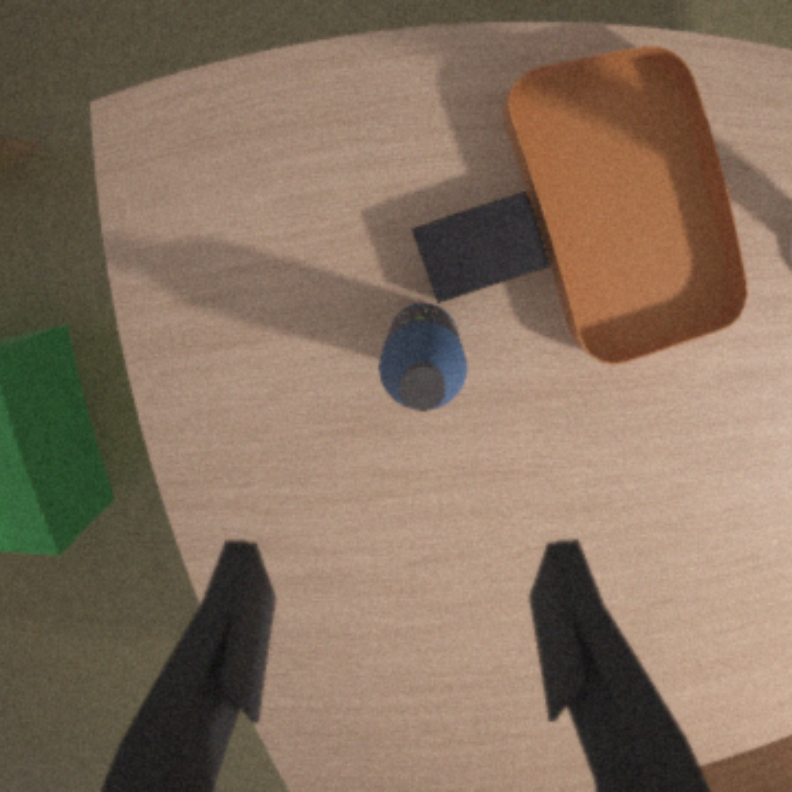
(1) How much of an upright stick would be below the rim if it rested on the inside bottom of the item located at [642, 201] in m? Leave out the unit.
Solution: 0.036
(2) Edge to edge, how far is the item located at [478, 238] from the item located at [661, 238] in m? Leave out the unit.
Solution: 0.006
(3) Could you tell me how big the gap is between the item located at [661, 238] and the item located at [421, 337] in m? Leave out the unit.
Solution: 0.103
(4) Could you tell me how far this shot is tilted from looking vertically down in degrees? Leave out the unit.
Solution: 18
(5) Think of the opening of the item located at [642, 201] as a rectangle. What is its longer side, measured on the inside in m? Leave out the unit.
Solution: 0.278
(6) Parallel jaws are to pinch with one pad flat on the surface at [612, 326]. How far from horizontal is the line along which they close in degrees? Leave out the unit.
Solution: 90
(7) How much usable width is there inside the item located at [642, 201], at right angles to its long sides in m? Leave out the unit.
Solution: 0.183
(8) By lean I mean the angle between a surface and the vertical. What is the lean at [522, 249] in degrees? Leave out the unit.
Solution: 90
